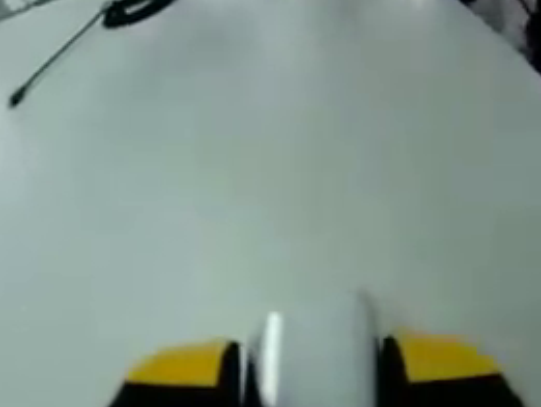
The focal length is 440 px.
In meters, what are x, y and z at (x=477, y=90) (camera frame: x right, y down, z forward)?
(0.120, -0.063, 0.226)

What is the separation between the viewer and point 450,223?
0.168m

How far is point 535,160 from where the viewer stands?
0.177 m

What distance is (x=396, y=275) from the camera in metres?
0.158

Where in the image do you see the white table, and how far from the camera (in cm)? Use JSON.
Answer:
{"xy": [316, 160], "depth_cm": 21.6}

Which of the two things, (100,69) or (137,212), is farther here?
(100,69)

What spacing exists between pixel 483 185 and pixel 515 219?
2.3cm

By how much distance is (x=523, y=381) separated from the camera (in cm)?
11.5

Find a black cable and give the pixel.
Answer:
(121, 15)

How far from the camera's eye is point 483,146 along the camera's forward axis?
0.193 m

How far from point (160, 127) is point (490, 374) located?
24.1cm

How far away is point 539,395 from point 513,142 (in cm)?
12.8

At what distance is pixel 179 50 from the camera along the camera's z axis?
36.6 centimetres

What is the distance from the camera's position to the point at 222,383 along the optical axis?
0.307ft

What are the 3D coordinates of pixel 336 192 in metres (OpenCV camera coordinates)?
(0.030, -0.005, 0.197)

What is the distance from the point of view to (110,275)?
0.625 ft

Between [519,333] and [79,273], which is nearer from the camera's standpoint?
[519,333]

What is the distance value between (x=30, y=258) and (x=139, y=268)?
0.073m

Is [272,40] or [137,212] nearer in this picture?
[137,212]
